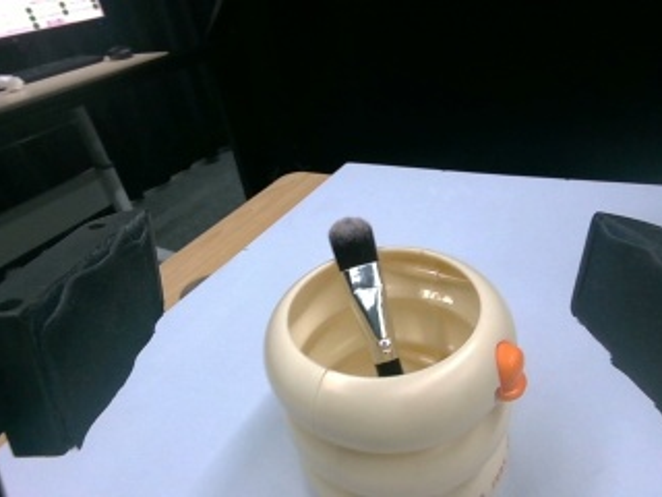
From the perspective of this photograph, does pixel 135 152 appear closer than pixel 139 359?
No

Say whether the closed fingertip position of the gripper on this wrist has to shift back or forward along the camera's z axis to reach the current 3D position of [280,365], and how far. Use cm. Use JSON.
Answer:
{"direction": "forward", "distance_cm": 6.0}

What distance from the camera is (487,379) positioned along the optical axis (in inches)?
6.03

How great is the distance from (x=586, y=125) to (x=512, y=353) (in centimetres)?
64.8

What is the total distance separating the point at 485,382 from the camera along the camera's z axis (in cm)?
15.3

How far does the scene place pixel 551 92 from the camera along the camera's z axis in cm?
68.8

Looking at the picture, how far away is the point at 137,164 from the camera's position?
2187mm

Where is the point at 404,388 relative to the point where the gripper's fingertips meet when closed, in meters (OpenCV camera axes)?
(0.014, 0.045, 0.038)

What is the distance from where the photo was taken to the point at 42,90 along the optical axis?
3.397 feet

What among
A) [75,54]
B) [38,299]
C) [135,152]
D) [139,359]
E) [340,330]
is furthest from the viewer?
[135,152]

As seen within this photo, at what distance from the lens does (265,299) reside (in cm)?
36.7

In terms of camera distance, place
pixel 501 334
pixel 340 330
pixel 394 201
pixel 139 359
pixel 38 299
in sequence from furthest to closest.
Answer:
1. pixel 394 201
2. pixel 139 359
3. pixel 340 330
4. pixel 501 334
5. pixel 38 299

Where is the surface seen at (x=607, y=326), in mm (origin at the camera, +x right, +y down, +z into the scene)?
(51, 14, 83)

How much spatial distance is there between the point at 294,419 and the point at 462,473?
67mm

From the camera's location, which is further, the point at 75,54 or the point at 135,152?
the point at 135,152

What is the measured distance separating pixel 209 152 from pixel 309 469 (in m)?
2.512

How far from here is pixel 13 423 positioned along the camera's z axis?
65 millimetres

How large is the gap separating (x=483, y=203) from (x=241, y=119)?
1003mm

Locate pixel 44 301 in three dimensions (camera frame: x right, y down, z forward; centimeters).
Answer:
(-4.0, 0.7, 6.3)

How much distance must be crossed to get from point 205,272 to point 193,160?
215.2 cm

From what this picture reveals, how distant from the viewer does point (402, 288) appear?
23.1 centimetres

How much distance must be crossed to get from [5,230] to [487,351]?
1677 millimetres

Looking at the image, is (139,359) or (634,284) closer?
(634,284)

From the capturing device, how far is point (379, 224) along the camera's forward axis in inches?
17.17

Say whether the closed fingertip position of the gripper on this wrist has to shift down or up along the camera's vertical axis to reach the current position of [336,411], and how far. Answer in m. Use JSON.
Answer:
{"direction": "down", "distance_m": 0.055}

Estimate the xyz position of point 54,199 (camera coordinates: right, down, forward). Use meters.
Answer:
(-0.940, -0.165, 1.529)

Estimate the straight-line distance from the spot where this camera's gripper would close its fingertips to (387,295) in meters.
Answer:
0.127
